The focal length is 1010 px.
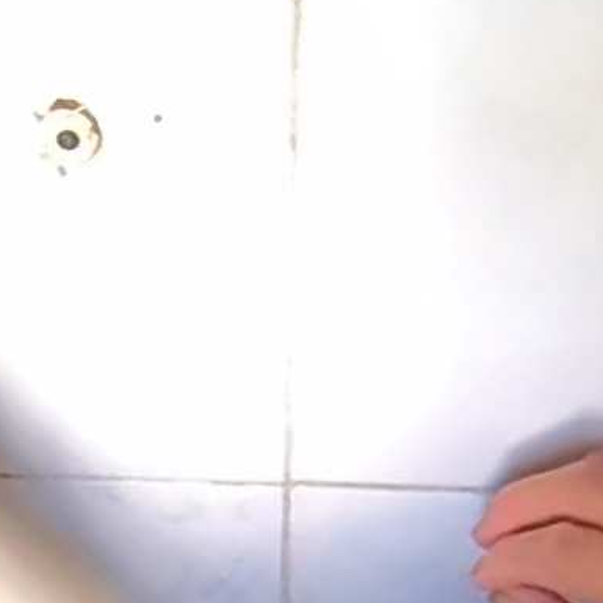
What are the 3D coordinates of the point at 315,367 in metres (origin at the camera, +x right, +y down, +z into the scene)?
(0.005, 0.025, 0.392)

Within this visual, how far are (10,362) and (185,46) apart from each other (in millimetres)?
143

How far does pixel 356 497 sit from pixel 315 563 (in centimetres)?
4.1

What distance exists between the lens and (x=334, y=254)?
14.54 inches

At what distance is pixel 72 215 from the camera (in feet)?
1.16

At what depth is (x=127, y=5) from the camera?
0.32 metres

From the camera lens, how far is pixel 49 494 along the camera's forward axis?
16.54 inches

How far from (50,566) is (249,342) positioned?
0.489ft

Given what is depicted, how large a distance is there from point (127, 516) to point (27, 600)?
0.07 metres

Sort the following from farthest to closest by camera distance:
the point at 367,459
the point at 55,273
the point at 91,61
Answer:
the point at 367,459, the point at 55,273, the point at 91,61

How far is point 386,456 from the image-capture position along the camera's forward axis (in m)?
0.41

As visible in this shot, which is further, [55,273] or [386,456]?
[386,456]

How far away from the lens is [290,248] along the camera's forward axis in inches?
14.29

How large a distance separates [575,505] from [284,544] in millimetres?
133

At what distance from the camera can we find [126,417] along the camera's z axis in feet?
1.31

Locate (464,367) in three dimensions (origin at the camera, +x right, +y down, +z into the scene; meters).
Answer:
(0.063, 0.025, 0.396)

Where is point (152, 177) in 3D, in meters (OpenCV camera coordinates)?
(-0.052, -0.043, 0.349)

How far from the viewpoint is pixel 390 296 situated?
38.6cm

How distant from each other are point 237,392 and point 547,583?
0.13m

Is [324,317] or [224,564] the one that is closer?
[324,317]

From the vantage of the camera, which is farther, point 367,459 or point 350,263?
point 367,459

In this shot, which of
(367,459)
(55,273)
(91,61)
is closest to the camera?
(91,61)

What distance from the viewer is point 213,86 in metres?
0.33
